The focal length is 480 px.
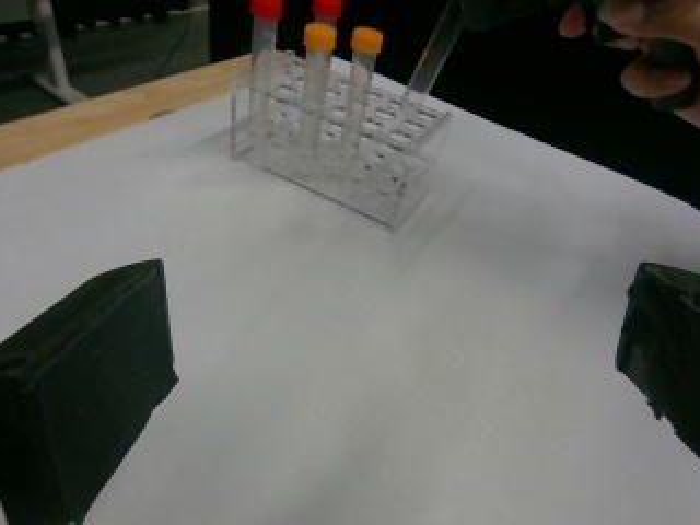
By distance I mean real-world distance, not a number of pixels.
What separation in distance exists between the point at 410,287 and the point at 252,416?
140 millimetres

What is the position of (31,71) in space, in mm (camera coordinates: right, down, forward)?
(-1155, -695, 1711)

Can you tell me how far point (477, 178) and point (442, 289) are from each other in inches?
6.64

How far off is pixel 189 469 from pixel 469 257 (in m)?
0.241

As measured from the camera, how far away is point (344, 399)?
253mm

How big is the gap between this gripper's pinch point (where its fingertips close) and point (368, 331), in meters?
0.180

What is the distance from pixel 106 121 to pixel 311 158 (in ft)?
0.722

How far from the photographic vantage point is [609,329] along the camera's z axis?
32.7cm

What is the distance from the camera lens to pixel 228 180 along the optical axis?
38.0 centimetres

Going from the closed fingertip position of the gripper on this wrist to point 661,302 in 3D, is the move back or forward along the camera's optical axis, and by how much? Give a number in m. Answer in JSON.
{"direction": "back", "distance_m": 0.033}

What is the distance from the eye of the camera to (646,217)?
0.449 meters

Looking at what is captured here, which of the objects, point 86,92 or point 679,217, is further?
point 86,92

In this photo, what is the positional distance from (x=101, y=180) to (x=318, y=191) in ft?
0.534

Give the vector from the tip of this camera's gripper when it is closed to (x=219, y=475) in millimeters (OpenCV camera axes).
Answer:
(-68, 88, 99)

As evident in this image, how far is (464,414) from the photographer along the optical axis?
0.258m

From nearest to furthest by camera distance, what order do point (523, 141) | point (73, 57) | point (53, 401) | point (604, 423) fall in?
point (53, 401) → point (604, 423) → point (523, 141) → point (73, 57)

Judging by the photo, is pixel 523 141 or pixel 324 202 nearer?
pixel 324 202

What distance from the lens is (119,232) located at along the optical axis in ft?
1.033

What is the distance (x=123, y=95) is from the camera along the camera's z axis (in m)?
0.494

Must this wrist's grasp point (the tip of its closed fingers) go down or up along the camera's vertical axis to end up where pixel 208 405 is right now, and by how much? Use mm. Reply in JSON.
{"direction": "down", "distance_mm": 64}

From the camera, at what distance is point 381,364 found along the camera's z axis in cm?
27.4

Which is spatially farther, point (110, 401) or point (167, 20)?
point (167, 20)

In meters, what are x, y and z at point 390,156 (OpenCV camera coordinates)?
(0.028, -0.074, 0.334)

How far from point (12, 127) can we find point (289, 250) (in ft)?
0.962

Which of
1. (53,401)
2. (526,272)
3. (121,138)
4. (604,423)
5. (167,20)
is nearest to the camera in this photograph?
(53,401)

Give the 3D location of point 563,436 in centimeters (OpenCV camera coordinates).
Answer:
(11.6, 9.5, 25.7)

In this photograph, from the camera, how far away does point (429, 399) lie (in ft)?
0.858
